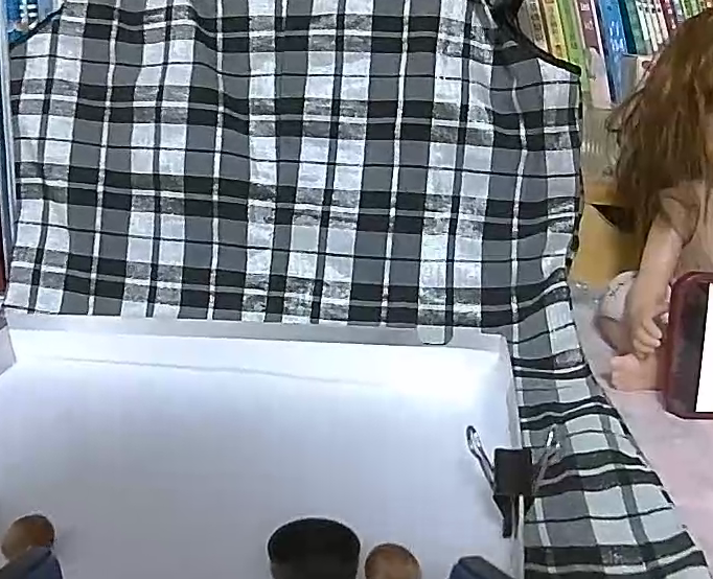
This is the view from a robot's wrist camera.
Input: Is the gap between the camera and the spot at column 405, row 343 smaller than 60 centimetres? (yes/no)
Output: yes
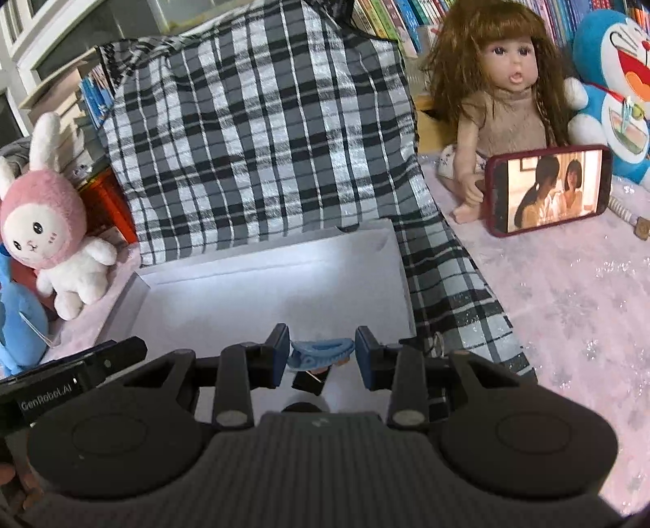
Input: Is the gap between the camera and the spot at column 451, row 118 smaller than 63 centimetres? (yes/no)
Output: yes
